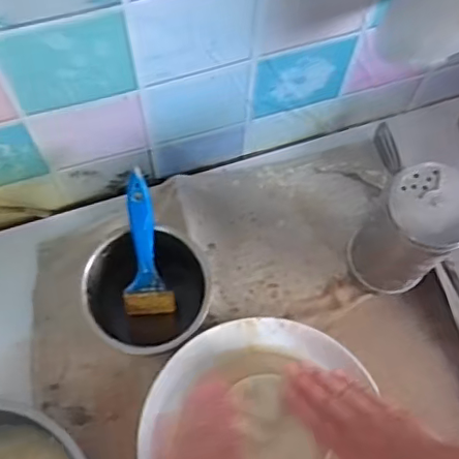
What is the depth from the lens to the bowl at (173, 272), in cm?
56.1
